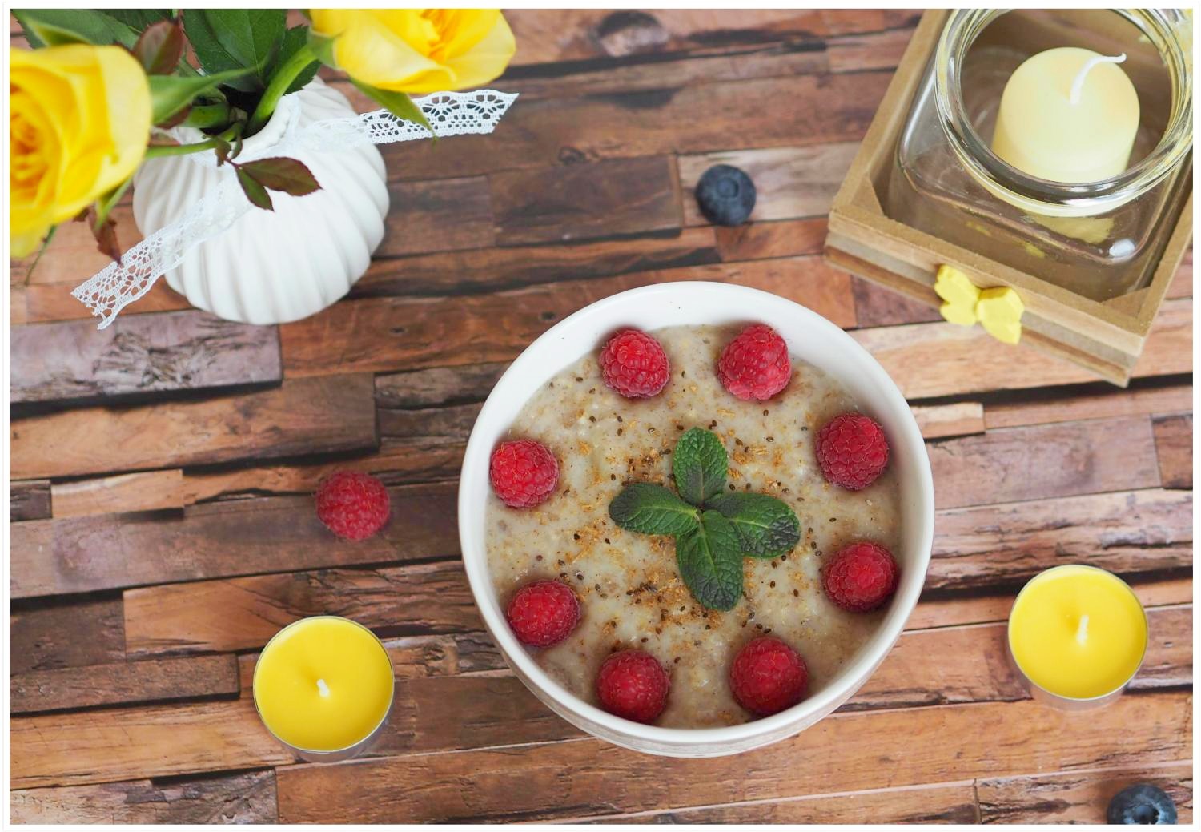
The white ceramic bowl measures 12.9 centimetres across.
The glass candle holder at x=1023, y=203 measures 8.5 centimetres across.
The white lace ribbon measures 1.5 centimetres across.
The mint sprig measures 4.1 centimetres across.
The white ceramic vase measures 6.9 centimetres across.
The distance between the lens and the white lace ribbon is 46.0 centimetres.
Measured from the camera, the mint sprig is 46.4 centimetres away.
